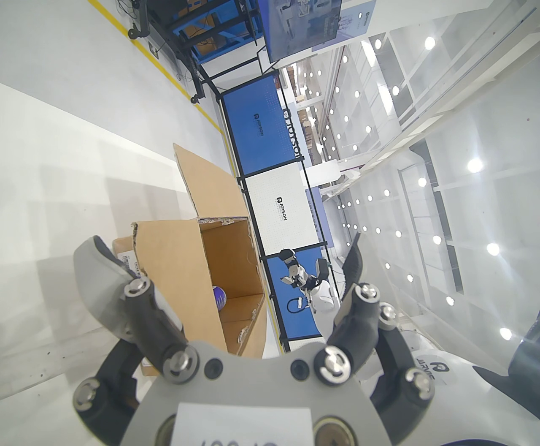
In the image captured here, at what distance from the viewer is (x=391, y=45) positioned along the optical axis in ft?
12.60

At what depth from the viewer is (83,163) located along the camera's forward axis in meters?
0.30

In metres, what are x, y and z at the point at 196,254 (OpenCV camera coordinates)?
(-0.081, 0.037, 0.267)

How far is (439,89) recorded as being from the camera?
332.2 cm

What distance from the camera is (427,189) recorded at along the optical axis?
4.45 m

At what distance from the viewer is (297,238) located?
10.532 ft

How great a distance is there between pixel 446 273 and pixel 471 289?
1.912ft

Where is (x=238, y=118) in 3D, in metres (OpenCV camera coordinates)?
(-0.332, -1.820, 3.354)

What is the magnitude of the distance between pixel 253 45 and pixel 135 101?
2.07m

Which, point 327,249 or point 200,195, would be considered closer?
point 200,195

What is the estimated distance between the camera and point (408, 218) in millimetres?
5196

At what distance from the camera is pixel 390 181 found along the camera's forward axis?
5507 mm

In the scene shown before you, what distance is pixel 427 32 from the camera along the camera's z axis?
303.2 centimetres

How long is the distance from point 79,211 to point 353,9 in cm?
370.1

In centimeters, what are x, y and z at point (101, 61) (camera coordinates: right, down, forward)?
(-98.5, -104.4, 117.0)

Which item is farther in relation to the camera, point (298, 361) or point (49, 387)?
point (49, 387)

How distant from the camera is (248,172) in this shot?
3363mm

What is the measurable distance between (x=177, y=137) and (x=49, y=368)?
2.04 metres

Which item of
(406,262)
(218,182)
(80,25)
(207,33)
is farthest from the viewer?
(406,262)

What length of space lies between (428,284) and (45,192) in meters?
6.93

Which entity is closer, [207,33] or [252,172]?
[207,33]

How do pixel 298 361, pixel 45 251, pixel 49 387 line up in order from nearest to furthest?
pixel 298 361 → pixel 49 387 → pixel 45 251

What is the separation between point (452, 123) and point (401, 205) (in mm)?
2254
